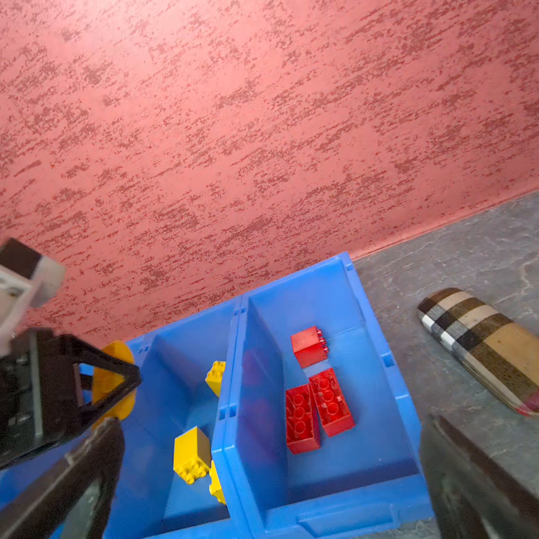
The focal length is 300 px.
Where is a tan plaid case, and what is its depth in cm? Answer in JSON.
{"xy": [517, 365], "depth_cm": 27.3}
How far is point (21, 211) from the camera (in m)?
0.574
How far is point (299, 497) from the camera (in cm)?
29.6
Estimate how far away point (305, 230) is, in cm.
57.2
